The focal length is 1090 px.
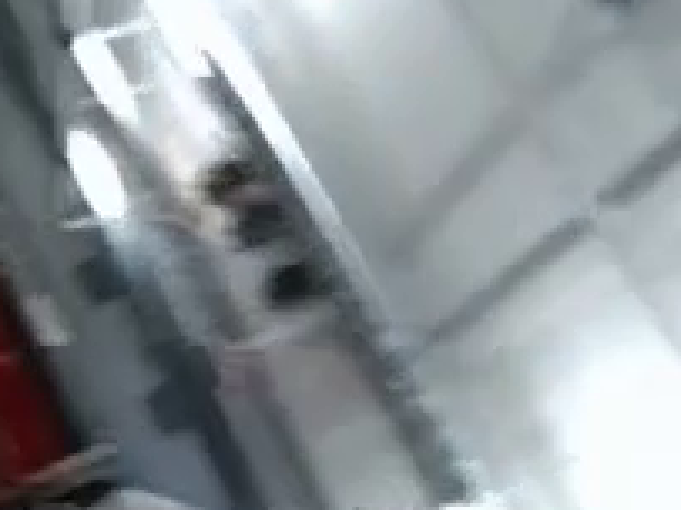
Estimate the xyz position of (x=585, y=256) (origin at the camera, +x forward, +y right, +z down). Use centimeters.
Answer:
(326.9, 66.8, 1.5)

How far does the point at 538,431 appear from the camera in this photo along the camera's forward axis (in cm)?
362.8

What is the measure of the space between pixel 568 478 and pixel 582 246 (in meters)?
0.785

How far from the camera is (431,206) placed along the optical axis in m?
3.745

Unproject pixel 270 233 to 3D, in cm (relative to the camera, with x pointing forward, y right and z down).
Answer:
(452.9, -30.3, -8.6)

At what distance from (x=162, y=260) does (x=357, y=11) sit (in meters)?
1.638

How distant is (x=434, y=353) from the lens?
394.7 centimetres

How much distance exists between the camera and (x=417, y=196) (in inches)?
149.61

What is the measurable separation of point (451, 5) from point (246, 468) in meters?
2.326

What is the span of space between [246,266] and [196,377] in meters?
0.642

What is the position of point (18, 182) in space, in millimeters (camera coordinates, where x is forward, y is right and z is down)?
(4693, -1421, -326)

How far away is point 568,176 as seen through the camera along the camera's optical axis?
10.630 feet

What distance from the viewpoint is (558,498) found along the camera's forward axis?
11.867 feet

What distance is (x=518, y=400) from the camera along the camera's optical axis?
3.679 m

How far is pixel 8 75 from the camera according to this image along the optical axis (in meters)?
4.826

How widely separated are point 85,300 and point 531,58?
92.33 inches

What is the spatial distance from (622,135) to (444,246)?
0.865 metres

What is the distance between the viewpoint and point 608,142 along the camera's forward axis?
3078 millimetres
